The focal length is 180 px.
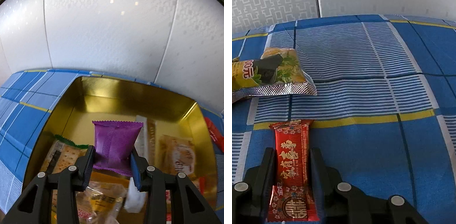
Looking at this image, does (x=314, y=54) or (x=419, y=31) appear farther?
(x=419, y=31)

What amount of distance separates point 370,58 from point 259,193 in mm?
173

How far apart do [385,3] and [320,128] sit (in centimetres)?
28.4

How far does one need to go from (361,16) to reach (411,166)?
22.5 cm

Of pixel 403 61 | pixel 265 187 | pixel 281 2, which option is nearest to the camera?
pixel 265 187

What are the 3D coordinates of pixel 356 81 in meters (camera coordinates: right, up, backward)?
(0.013, 0.029, -0.174)

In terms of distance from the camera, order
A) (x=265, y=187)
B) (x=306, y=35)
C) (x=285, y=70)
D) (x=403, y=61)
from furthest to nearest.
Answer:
(x=306, y=35)
(x=403, y=61)
(x=285, y=70)
(x=265, y=187)

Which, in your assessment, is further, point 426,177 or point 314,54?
point 314,54

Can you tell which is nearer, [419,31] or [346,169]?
[346,169]

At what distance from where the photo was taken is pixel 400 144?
13.9 centimetres

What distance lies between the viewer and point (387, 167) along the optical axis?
0.128m

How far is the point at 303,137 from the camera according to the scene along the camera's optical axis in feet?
0.387

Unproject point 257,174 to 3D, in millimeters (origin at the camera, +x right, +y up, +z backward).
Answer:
(-43, -34, -82)

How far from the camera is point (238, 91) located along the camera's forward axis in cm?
14.5

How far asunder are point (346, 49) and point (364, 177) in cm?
14.4

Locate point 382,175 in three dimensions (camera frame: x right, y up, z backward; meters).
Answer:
(0.030, -0.045, -0.124)

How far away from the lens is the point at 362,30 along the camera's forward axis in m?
0.229

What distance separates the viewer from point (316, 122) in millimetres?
148

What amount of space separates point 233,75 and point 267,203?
11.9cm

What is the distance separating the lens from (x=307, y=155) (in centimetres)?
11.3

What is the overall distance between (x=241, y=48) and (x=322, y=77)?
13.7cm

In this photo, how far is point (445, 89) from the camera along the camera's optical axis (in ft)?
0.570

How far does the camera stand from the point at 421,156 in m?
0.132
